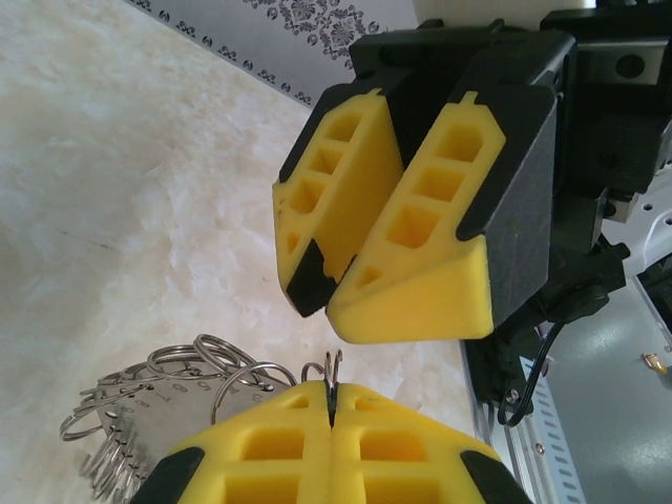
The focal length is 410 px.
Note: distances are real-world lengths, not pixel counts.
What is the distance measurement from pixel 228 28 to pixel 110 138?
30.3 cm

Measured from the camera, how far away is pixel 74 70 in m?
0.344

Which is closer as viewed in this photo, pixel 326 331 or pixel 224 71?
pixel 326 331

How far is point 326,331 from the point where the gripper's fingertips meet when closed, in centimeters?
23.5

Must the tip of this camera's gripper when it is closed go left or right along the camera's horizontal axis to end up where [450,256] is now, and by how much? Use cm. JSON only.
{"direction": "right", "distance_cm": 2.4}

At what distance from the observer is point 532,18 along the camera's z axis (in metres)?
0.122

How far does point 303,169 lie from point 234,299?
196mm

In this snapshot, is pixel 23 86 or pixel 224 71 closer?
pixel 23 86

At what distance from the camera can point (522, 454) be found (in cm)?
36.2

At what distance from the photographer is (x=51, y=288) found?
236mm

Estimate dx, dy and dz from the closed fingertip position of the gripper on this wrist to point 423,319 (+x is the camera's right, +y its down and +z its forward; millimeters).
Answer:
(21, -19, 2)

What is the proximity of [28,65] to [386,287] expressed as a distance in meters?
0.374

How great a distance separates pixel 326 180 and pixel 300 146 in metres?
0.019

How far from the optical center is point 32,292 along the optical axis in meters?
0.229

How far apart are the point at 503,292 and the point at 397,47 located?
0.082 meters

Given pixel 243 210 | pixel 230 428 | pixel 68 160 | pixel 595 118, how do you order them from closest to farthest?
pixel 230 428 < pixel 595 118 < pixel 68 160 < pixel 243 210

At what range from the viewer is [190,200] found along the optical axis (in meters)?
0.330

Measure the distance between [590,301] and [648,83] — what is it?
294 millimetres

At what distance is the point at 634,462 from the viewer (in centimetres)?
44.7

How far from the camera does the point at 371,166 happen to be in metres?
0.120

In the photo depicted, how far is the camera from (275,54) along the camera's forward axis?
561 mm

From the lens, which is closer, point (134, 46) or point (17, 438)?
point (17, 438)

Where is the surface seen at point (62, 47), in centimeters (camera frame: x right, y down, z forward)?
(-23.0, -17.9, 35.2)

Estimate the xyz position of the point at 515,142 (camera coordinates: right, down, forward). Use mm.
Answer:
(39, -24, 86)

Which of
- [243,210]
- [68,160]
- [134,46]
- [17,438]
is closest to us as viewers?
[17,438]

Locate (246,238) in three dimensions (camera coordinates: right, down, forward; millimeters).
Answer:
(-68, -14, 339)

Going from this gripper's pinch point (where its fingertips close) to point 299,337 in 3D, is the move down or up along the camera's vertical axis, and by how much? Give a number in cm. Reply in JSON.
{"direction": "down", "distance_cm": 2.7}
